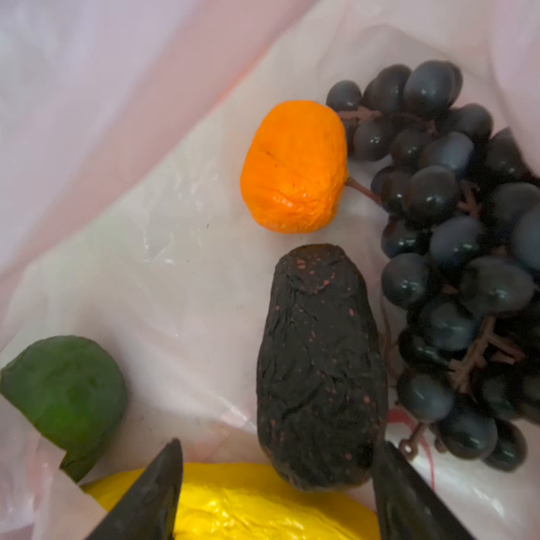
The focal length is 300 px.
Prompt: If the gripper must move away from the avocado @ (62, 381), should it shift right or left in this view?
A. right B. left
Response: A

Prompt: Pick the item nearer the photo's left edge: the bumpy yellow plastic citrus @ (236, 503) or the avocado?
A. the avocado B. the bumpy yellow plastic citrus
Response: A

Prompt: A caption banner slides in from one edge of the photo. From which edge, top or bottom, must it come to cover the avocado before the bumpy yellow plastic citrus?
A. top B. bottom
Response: A

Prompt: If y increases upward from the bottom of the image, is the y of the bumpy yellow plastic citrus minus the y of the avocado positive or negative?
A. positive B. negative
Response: B

